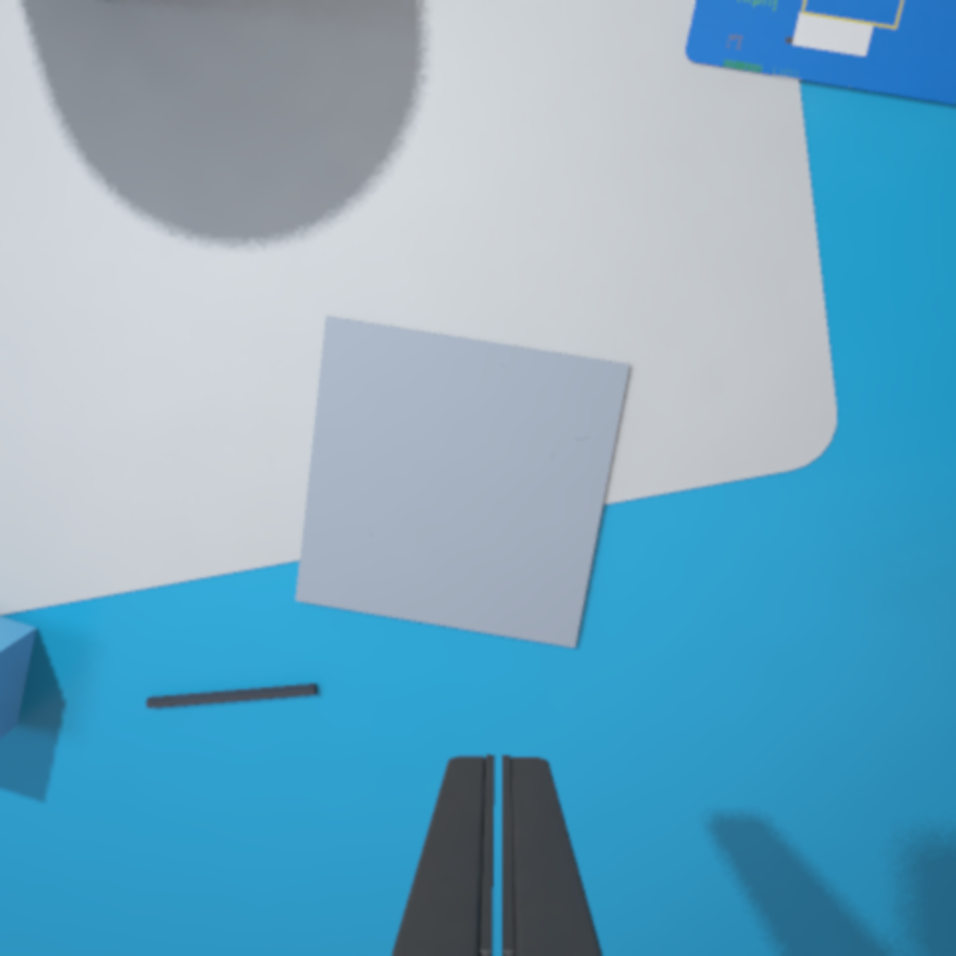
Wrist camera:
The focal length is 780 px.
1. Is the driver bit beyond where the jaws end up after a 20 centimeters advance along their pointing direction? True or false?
false
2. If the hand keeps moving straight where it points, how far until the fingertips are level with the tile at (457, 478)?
12.7 centimeters
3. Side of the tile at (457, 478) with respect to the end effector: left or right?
left
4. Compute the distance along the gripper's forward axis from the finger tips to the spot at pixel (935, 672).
12.3 centimeters
